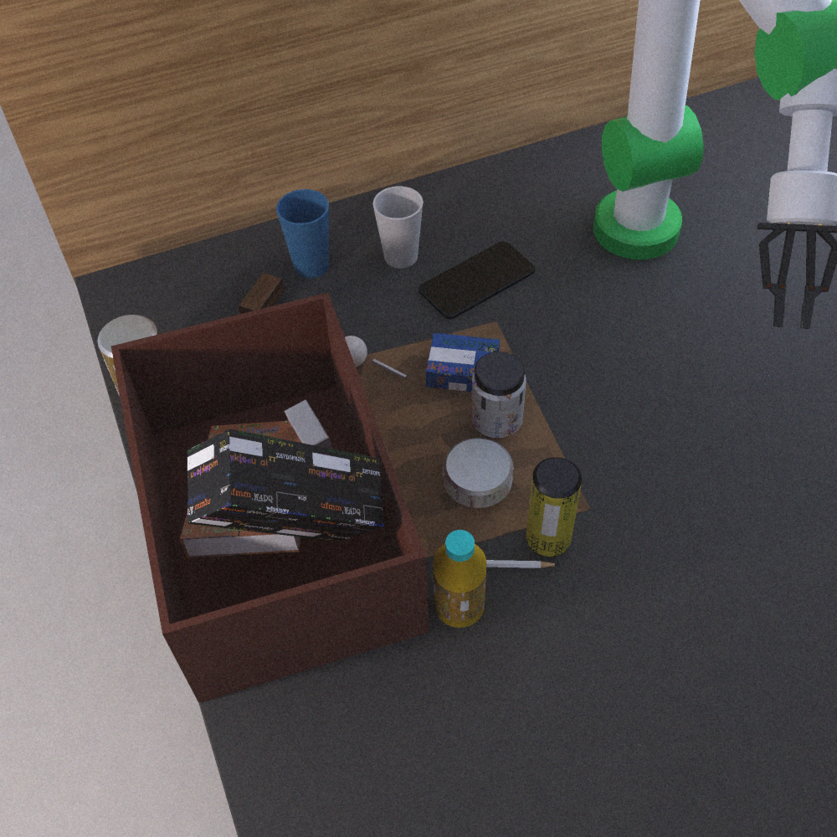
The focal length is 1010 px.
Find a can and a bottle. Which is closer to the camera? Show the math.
Can: pixel (477, 473), depth ≈ 121.5 cm
Bottle: pixel (459, 580), depth ≈ 105.4 cm
Compare the depths: 105.4 < 121.5
Closer to the camera: bottle
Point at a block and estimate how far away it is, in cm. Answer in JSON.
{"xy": [263, 294], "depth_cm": 141.6}
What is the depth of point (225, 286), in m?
1.467
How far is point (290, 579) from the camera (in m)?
1.172
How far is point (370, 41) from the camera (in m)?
1.517
